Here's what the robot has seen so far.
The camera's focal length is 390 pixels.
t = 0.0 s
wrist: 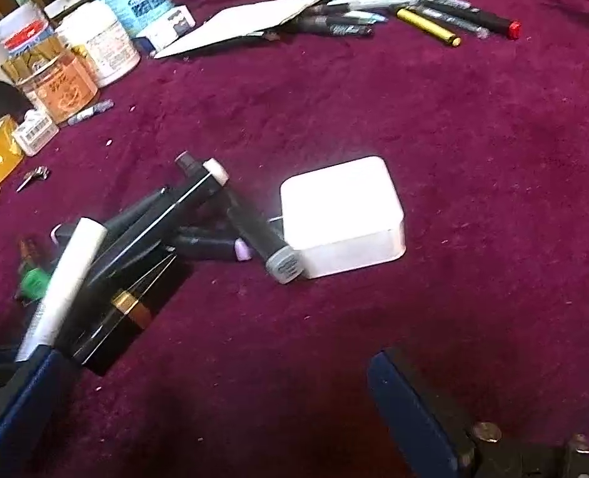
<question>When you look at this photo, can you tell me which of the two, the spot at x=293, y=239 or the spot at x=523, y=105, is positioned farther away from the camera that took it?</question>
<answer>The spot at x=523, y=105</answer>
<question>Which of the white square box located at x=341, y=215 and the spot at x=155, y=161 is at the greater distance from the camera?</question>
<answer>The spot at x=155, y=161</answer>
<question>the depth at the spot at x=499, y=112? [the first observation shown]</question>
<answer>214 millimeters</answer>
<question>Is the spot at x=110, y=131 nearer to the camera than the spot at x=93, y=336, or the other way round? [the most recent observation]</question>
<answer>The spot at x=93, y=336</answer>
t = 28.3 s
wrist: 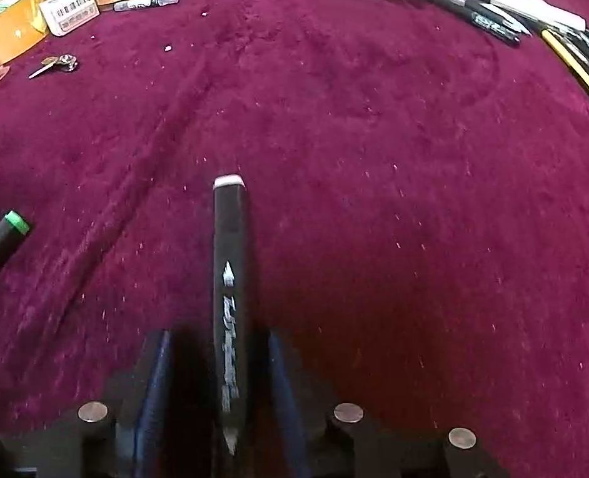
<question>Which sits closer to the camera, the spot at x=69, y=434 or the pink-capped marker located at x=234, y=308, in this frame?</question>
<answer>The spot at x=69, y=434</answer>
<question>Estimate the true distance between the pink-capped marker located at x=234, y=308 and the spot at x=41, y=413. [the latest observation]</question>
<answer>91 millimeters</answer>
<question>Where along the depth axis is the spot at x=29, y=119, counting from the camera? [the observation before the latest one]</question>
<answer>374 millimeters</answer>
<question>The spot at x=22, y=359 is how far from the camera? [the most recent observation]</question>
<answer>124 millimeters</answer>
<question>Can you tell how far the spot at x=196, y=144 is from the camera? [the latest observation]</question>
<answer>185 millimeters</answer>
